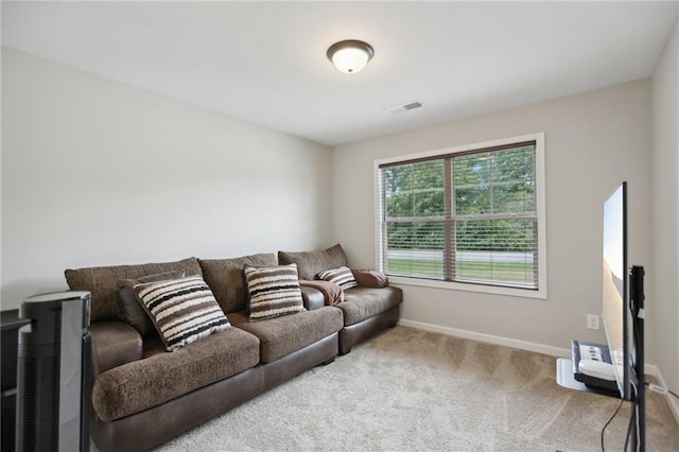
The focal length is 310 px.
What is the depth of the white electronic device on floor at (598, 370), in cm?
129.1
